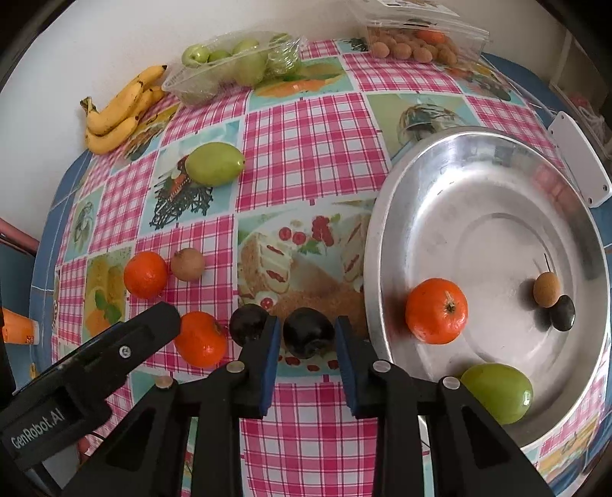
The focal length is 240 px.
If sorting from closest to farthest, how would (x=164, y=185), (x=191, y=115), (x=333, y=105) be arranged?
(x=333, y=105)
(x=164, y=185)
(x=191, y=115)

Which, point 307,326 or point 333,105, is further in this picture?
point 333,105

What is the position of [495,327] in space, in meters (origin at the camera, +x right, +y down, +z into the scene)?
(0.131, 0.044, 0.116)

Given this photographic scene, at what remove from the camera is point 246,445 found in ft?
0.414

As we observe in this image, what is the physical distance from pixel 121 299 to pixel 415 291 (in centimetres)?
26.0

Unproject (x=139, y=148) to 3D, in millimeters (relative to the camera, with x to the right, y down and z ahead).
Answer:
(-244, -169, 252)

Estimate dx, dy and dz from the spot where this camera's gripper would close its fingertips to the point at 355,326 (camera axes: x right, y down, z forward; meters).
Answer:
(0.030, 0.003, 0.010)

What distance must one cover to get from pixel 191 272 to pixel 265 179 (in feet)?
0.312

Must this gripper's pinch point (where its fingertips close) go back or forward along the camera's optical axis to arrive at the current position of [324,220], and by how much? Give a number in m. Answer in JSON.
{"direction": "forward", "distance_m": 0.032}

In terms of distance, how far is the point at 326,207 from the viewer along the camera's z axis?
164 mm

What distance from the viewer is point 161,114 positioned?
27.5 centimetres

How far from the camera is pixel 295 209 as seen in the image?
0.551 feet

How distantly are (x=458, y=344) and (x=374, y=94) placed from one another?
235mm

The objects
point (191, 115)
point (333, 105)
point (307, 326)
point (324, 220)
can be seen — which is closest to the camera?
point (307, 326)

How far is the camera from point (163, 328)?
0.312 feet

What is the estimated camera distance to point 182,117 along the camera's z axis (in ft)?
0.810

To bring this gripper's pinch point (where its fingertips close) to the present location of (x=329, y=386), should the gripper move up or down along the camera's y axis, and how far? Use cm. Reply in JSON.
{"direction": "down", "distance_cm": 4.1}

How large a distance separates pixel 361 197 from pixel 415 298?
0.083 meters

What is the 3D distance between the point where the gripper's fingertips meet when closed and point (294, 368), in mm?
33

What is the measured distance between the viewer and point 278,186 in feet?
0.583

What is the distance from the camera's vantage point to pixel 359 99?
0.188 metres

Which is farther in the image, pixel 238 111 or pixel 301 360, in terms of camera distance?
pixel 238 111

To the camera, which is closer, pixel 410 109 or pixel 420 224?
pixel 420 224

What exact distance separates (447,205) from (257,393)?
0.536 ft

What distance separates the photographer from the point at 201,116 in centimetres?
23.2

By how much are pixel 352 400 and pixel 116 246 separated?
0.280m

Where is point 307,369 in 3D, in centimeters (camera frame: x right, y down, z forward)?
(0.1, 6.7, 13.7)
